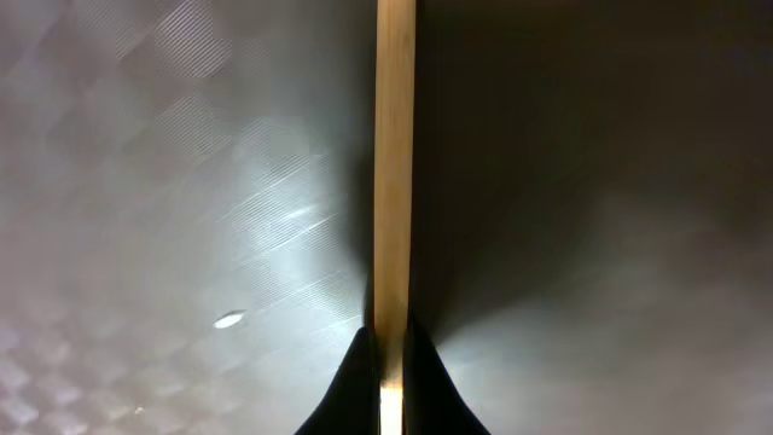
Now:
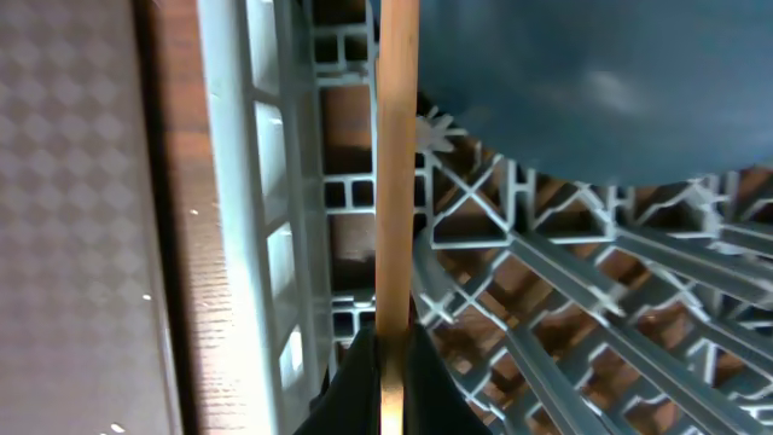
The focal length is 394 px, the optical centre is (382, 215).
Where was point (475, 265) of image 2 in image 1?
out of view
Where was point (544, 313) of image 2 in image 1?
out of view
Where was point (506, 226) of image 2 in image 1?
out of view
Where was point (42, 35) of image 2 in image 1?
out of view
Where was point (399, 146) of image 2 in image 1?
moved
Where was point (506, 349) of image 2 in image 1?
out of view
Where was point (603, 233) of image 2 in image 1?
out of view
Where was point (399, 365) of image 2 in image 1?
on the gripper
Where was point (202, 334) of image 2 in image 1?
out of view
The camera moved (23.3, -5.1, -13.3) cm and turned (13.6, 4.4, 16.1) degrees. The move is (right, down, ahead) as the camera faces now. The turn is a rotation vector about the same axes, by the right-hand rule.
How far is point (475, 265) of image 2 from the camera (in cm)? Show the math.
Same point in image 1: out of view, so can't triangulate
Estimated depth ~ 20.8 cm
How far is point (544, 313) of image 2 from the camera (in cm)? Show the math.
Same point in image 1: out of view, so can't triangulate
Estimated depth ~ 20.0 cm
